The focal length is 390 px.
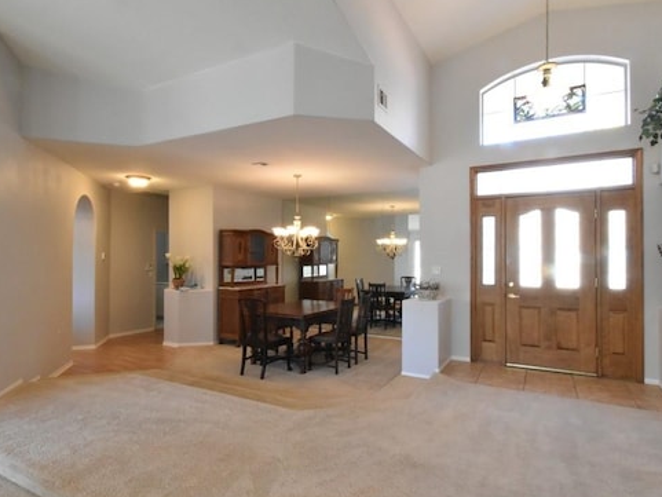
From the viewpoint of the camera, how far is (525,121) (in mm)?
4686

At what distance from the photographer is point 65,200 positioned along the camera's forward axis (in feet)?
17.1

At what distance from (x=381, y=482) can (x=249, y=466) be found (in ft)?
2.72

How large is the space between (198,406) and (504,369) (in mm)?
3357

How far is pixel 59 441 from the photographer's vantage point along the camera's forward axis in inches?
109

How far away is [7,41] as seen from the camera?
3.72 meters

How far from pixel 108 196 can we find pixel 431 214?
5.79m

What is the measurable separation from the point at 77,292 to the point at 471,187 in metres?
6.26

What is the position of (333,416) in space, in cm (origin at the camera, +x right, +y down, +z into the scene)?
(2, 138, 322)

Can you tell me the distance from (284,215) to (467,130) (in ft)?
15.2

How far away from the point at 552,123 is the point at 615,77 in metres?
0.72

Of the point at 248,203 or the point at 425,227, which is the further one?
the point at 248,203

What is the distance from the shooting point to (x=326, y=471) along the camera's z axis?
238cm

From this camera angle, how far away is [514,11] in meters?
4.37

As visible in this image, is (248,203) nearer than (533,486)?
No

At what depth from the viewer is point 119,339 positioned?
722 centimetres

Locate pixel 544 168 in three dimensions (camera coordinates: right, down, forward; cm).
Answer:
(246, -92, 458)

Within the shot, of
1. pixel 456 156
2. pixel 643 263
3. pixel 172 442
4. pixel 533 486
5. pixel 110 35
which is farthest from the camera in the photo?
pixel 456 156

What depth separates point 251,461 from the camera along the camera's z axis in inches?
98.4

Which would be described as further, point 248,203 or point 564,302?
point 248,203

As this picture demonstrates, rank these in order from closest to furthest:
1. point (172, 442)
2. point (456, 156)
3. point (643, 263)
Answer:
1. point (172, 442)
2. point (643, 263)
3. point (456, 156)

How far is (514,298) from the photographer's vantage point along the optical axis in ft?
15.3

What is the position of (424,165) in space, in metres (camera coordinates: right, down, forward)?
(1.21, -1.07, 5.14)
